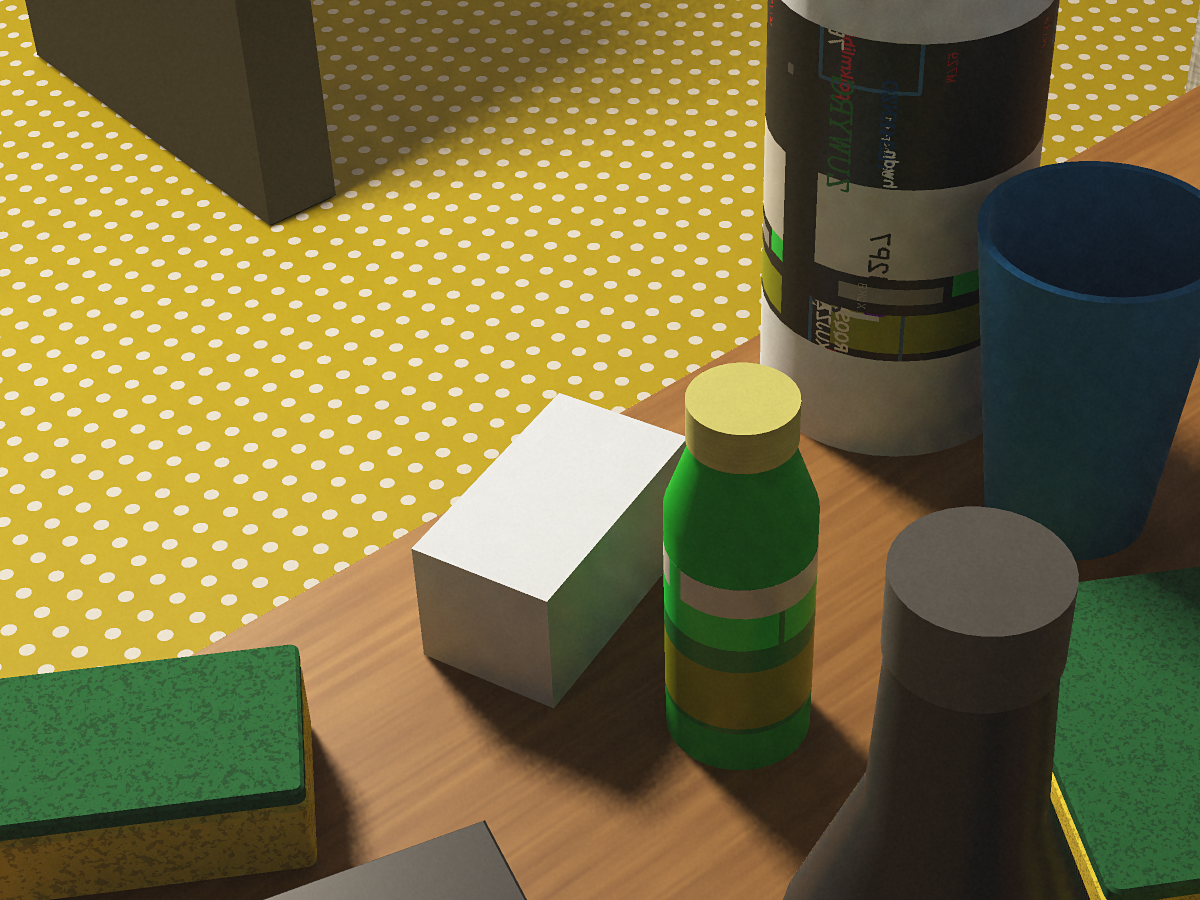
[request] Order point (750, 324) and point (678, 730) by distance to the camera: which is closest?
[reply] Point (678, 730)
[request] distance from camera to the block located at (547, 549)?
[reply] 24.5 inches
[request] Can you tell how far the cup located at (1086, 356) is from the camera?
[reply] 24.1 inches
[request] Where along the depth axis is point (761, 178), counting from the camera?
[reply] 80.6 inches
